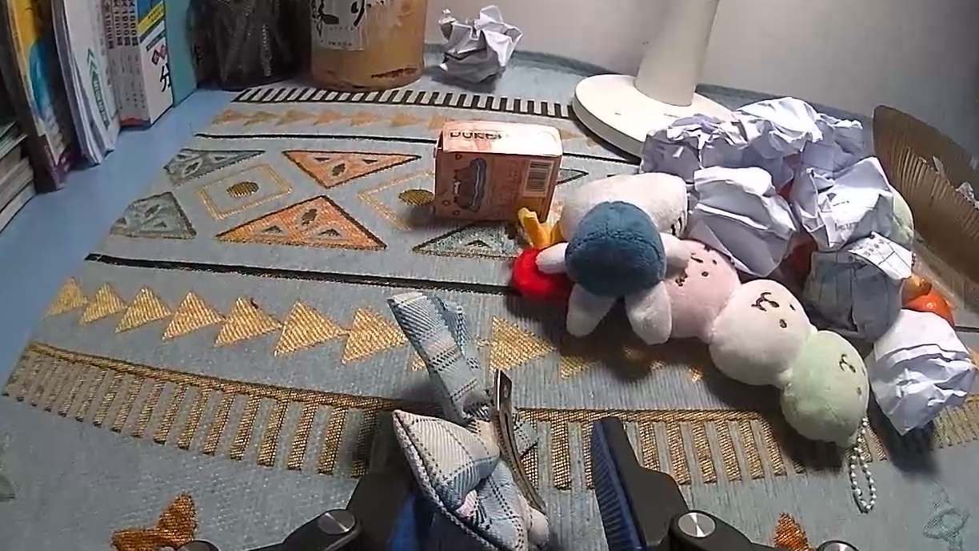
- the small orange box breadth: 5.6 cm
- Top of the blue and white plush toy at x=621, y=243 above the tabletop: 4.6 cm
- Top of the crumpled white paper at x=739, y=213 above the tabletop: 5.8 cm
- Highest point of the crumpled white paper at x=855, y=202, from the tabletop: 7.7 cm
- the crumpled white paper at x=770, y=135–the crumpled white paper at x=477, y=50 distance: 24.0 cm
